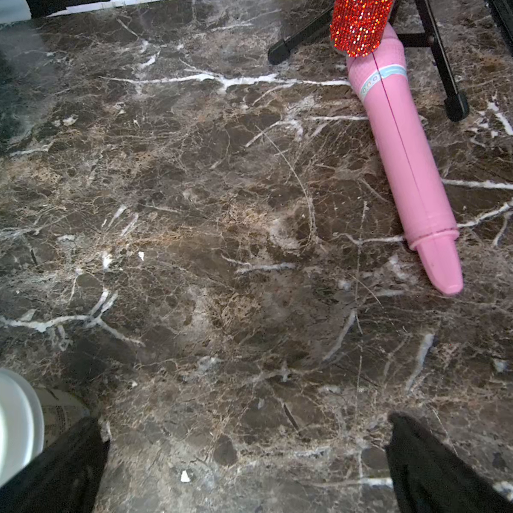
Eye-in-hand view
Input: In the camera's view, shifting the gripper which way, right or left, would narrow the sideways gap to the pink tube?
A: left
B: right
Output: B
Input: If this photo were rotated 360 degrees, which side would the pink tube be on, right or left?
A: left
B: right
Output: B
